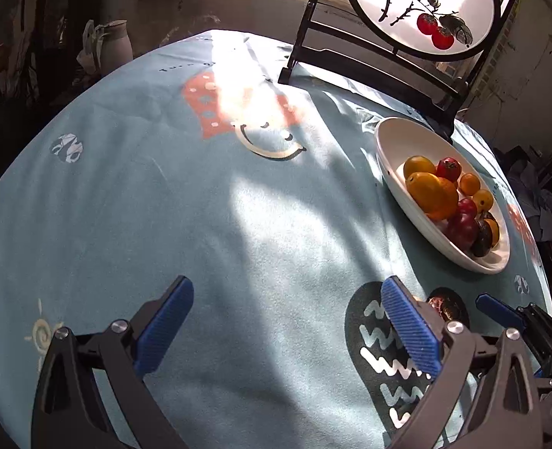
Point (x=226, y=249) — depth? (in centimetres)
From the viewpoint of this photo, point (x=226, y=249) is 15.8 cm away.

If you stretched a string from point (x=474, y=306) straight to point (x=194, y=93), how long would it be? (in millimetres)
distance from point (x=474, y=306) to point (x=194, y=93) is roughly 403 mm

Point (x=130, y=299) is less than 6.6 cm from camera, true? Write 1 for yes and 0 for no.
0

